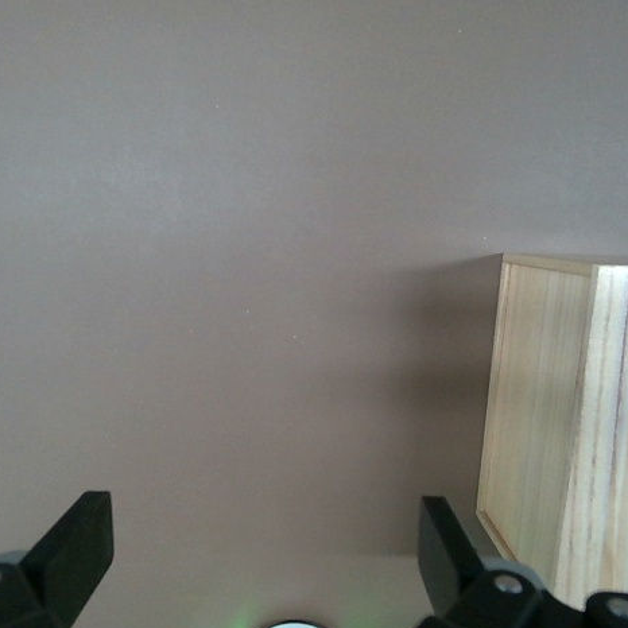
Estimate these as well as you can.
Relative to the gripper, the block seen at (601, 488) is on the right.
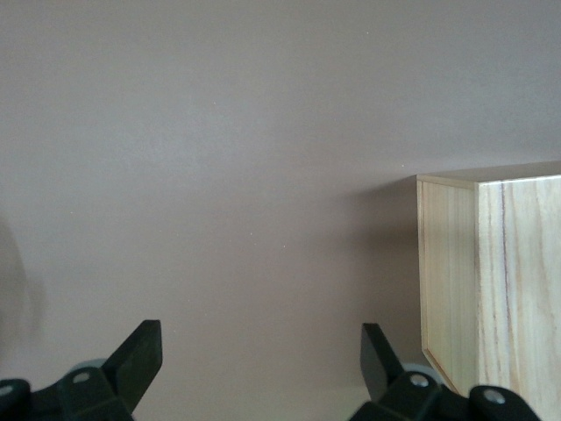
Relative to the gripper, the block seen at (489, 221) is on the right.
